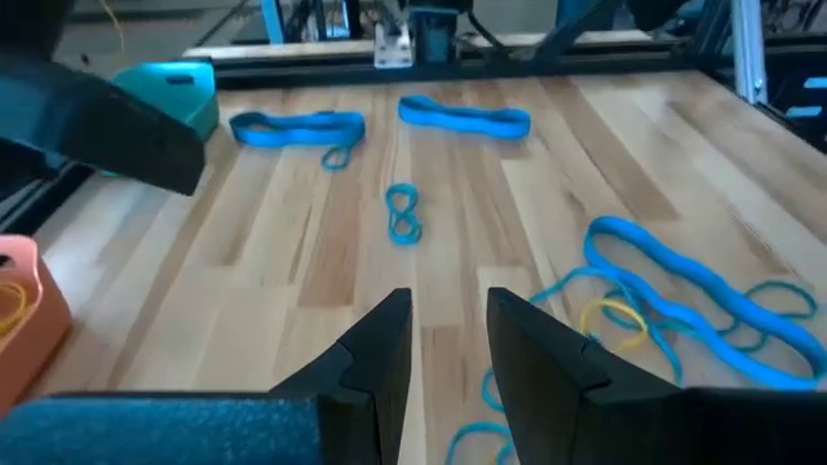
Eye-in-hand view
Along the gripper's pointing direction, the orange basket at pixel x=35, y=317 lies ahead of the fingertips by 111 mm.
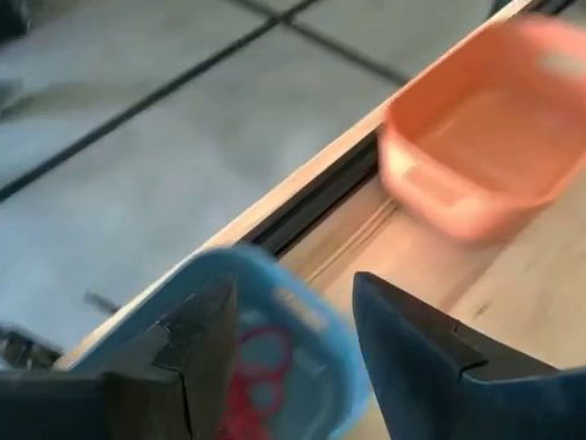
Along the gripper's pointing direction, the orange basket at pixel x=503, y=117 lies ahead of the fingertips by 208 mm.
